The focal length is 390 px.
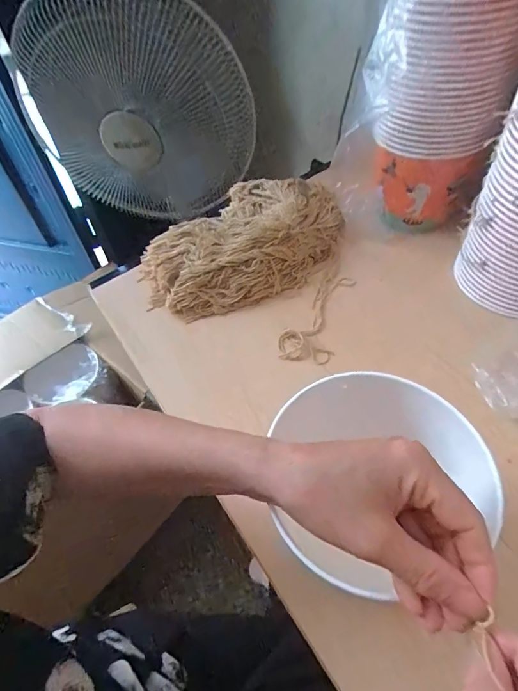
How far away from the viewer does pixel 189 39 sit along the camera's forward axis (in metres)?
0.716

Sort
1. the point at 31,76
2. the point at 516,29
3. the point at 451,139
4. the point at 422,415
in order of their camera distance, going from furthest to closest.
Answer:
1. the point at 31,76
2. the point at 451,139
3. the point at 516,29
4. the point at 422,415

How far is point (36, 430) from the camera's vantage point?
0.309 meters

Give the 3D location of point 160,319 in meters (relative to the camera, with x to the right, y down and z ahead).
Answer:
(-0.146, -0.039, 0.581)

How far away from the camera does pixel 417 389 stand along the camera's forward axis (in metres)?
0.312

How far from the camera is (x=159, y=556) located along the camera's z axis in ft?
1.592

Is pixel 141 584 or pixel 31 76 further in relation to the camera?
pixel 31 76

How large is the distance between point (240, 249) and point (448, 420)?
0.382 meters

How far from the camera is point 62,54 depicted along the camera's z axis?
628 millimetres

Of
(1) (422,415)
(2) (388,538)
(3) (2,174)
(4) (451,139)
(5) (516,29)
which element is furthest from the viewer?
(3) (2,174)

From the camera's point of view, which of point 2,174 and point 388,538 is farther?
point 2,174

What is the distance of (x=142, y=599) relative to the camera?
0.468m

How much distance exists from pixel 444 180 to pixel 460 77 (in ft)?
0.443

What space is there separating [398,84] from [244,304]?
1.083ft

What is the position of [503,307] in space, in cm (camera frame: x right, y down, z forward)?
(31.2, -4.9, 49.8)

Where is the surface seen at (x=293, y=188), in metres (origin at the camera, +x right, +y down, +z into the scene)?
(0.056, -0.259, 0.642)

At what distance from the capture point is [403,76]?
1.496ft

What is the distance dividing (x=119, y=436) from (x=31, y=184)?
3.245 feet

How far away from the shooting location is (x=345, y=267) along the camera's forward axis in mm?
612

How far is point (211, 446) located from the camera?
0.259 meters

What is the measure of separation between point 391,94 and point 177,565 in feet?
2.081

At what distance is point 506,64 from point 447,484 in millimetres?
517

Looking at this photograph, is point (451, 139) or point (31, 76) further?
point (31, 76)
